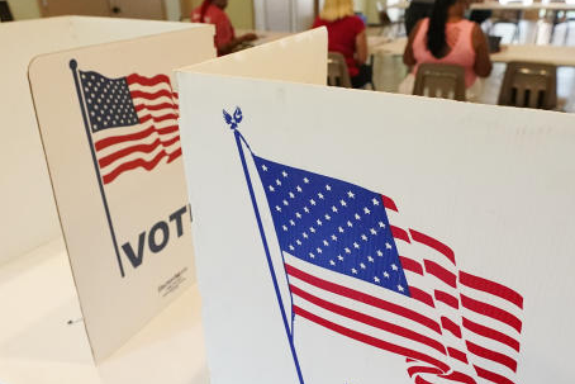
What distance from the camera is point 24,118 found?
1173mm

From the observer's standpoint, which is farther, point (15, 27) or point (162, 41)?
point (15, 27)

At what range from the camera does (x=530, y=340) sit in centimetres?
40

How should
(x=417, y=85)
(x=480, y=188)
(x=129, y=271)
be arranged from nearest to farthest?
(x=480, y=188)
(x=129, y=271)
(x=417, y=85)

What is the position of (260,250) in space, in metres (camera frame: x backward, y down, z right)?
(-0.53, 0.06, -0.03)

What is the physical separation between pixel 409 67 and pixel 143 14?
4.05 meters

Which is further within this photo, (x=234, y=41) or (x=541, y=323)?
(x=234, y=41)

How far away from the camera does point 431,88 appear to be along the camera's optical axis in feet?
8.83

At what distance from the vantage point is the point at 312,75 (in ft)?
2.54

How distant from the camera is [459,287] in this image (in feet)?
1.39

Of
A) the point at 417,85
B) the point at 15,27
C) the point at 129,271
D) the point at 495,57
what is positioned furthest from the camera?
the point at 495,57

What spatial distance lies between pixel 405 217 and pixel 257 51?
1.01ft

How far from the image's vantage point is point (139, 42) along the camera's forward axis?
86 centimetres

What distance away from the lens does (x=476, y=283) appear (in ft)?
1.36

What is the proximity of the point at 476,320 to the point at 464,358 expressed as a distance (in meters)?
0.04

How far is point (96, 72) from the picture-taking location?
0.79 meters

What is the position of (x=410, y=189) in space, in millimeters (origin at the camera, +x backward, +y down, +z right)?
(-412, -1, 101)

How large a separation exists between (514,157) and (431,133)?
6 centimetres

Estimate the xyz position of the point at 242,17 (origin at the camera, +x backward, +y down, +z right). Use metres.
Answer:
(-7.88, -2.75, -0.74)

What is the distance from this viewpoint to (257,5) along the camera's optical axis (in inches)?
304

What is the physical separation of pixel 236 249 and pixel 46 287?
747 millimetres

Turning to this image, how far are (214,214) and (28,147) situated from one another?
0.85 metres
